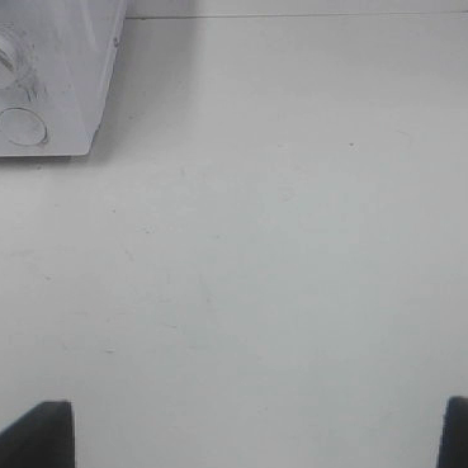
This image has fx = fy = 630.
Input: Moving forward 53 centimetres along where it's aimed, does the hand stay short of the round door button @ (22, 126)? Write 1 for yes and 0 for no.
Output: 0
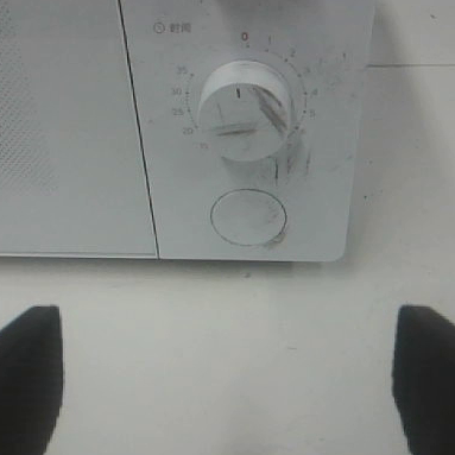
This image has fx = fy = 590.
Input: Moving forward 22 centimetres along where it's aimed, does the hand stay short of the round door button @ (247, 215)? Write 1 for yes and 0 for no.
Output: 0
